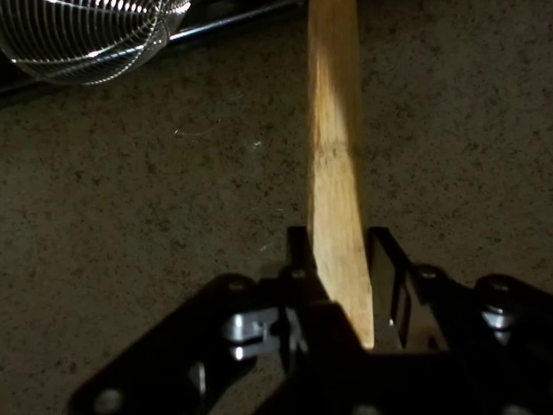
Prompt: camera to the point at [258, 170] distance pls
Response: 461 millimetres

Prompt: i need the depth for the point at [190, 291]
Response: 459 millimetres

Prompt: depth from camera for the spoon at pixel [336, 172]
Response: 171 millimetres

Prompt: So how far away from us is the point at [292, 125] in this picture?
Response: 462 millimetres

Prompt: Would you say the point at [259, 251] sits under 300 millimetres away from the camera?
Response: No

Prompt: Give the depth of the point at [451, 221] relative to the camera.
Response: 484 millimetres

